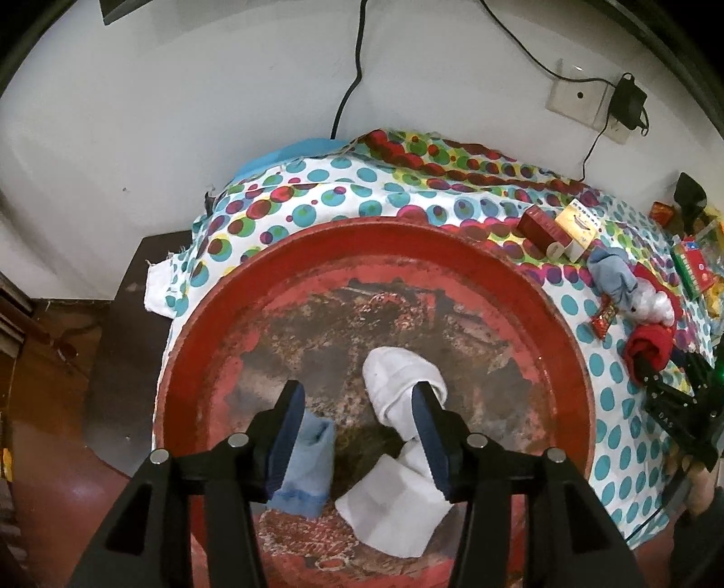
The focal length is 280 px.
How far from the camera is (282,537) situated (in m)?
0.147

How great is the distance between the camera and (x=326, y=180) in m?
0.275

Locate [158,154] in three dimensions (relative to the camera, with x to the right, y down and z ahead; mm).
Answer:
(-340, -271, 325)

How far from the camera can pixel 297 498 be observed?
14.4 centimetres

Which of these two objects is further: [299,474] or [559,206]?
[559,206]

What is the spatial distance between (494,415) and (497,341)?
63mm

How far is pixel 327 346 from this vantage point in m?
0.217

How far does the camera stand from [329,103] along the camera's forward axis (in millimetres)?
282

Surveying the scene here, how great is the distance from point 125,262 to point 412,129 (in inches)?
32.13

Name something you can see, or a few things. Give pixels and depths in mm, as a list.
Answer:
- red tray (217, 290): 199 mm

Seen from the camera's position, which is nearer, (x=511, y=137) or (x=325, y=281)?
(x=325, y=281)

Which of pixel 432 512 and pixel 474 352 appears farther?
pixel 474 352

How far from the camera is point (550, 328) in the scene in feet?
0.623

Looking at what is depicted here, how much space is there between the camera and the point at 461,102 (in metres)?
0.263

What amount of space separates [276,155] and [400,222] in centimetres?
20.2

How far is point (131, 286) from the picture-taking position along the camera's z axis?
43.6 cm

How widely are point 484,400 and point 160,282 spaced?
0.540m

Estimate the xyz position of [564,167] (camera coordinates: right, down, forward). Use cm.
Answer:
(33.2, -23.2, 30.4)
